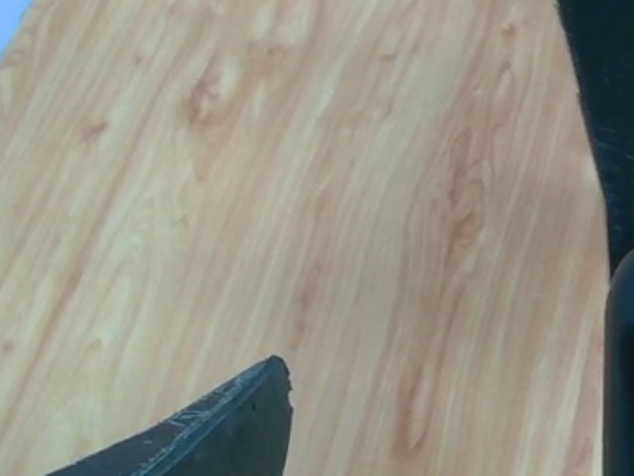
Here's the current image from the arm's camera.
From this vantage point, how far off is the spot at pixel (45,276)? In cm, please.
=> 53.7 cm.
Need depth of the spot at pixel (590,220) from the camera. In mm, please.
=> 470 mm.
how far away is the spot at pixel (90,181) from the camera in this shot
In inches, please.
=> 22.0 in.
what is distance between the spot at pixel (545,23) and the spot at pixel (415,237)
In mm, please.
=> 179 mm.
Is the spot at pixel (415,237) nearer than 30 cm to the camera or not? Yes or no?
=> No.
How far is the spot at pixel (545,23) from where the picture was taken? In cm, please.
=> 53.5 cm.
